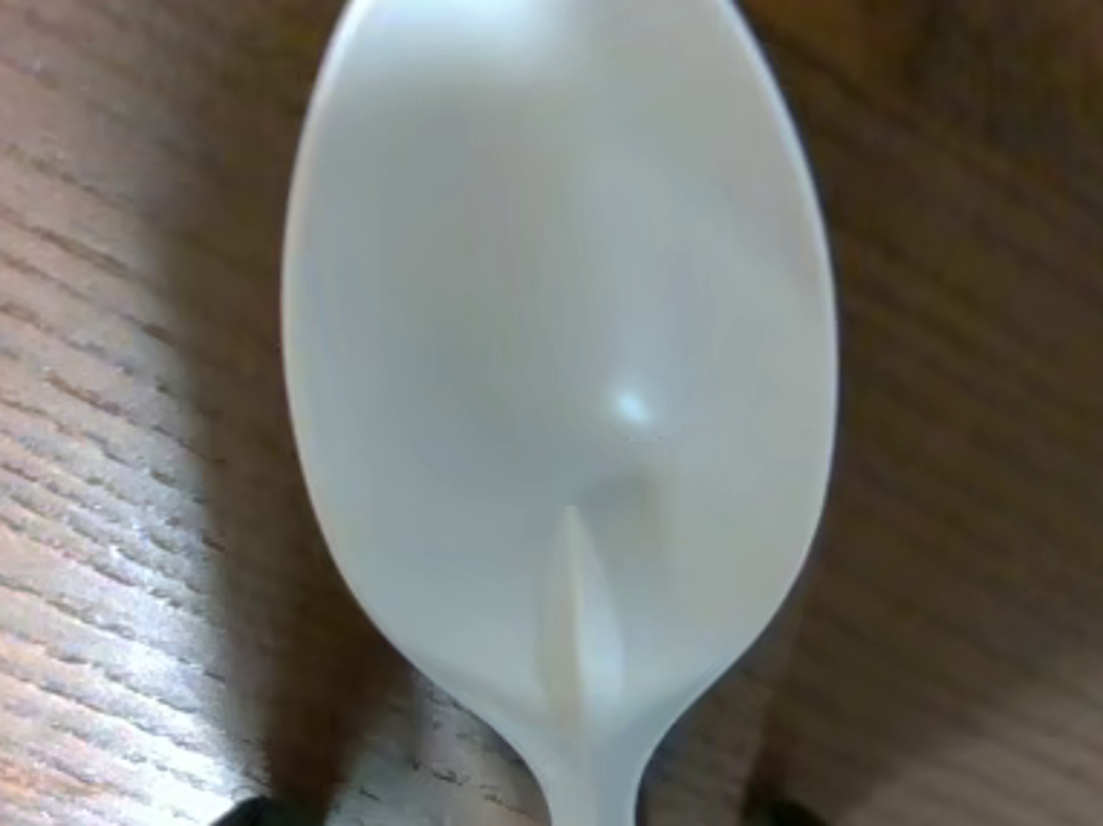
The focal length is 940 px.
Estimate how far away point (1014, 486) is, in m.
0.079
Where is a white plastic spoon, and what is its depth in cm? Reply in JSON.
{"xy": [564, 304], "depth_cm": 6.3}
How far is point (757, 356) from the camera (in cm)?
6.4
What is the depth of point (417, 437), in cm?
7.1
